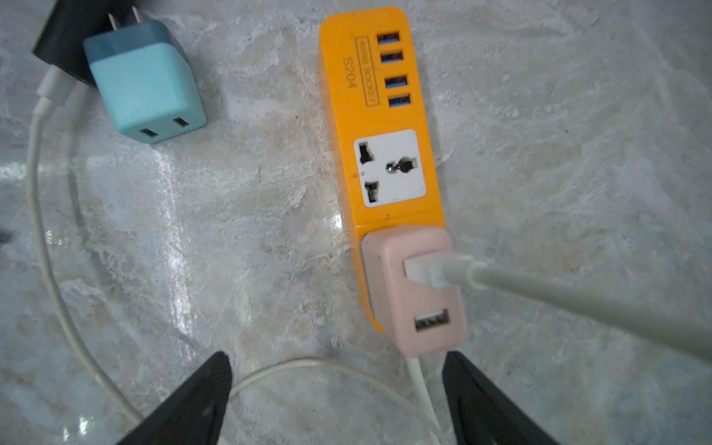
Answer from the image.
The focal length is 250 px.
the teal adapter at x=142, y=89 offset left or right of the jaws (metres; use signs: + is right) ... -0.100
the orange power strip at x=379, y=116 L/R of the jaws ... right
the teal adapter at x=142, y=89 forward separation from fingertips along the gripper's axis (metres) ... 0.075
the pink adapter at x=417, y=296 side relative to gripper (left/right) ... right
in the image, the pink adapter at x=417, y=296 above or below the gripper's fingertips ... above
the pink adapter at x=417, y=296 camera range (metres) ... 0.085
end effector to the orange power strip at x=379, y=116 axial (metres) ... 0.077
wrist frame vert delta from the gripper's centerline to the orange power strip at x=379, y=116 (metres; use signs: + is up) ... 0.076
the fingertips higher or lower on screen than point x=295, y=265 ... lower
